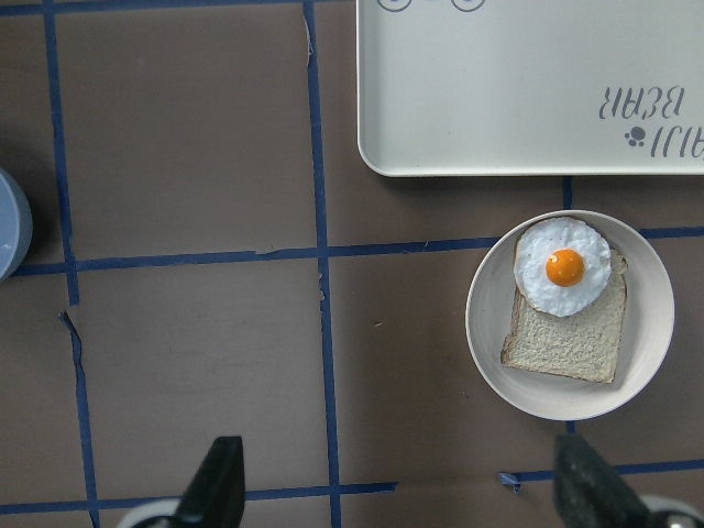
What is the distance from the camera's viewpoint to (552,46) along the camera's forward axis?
1.586 ft

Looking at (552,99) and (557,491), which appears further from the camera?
(552,99)

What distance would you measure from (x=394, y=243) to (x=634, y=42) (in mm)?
299

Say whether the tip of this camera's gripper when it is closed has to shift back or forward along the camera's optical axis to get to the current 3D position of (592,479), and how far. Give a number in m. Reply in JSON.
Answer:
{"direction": "back", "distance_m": 0.038}

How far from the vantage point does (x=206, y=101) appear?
1.575 feet

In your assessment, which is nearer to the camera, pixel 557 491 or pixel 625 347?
pixel 557 491

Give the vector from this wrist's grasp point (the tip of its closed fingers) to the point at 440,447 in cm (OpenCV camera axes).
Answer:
(7.2, 12.7, 35.1)

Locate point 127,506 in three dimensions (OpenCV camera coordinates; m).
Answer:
(-0.231, 0.244, 0.509)

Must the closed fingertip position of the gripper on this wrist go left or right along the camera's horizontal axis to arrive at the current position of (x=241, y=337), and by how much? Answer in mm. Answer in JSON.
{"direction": "left", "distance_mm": 125}

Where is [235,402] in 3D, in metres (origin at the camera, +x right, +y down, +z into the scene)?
(-0.120, 0.137, 0.503)

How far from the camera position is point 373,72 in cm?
48.0

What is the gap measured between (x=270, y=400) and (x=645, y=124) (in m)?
0.45

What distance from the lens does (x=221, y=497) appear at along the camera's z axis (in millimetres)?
123

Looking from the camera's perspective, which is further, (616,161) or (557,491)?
(616,161)

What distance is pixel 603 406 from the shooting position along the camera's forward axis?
48.9cm

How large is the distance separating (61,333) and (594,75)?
0.57m

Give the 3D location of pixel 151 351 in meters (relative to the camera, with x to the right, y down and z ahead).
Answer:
(-0.201, 0.086, 0.497)

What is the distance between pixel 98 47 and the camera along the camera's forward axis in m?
0.47

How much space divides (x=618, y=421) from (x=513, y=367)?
127 millimetres

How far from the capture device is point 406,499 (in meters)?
0.52

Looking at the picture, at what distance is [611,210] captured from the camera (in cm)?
49.8

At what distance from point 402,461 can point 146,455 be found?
254mm

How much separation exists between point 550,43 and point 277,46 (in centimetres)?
25.9

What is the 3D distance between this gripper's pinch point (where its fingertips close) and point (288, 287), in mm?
346

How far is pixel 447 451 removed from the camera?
20.15 inches
